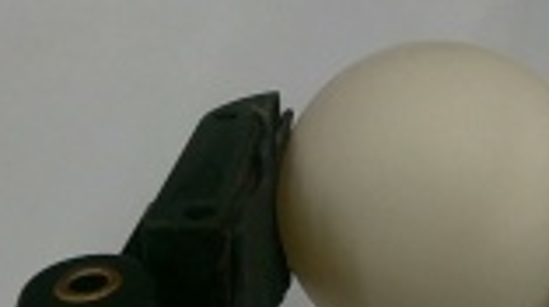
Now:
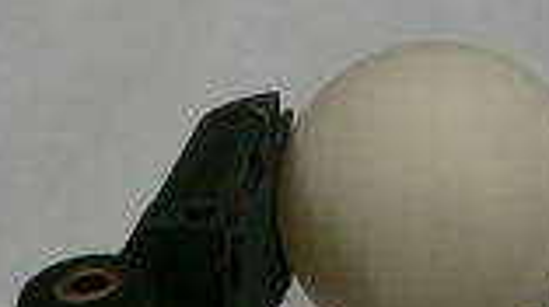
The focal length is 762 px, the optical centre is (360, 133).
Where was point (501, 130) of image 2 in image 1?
moved
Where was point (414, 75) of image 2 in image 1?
moved
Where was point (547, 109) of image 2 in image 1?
on the gripper
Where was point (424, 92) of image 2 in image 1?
moved
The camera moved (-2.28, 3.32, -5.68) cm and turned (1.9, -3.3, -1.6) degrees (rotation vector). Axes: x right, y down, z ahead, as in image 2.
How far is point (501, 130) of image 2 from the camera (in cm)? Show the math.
Same point in image 1: it moved, so can't triangulate
Estimated depth ≈ 7.6 cm
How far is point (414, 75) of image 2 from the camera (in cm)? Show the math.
Same point in image 1: it moved, so can't triangulate
Estimated depth ≈ 7.9 cm
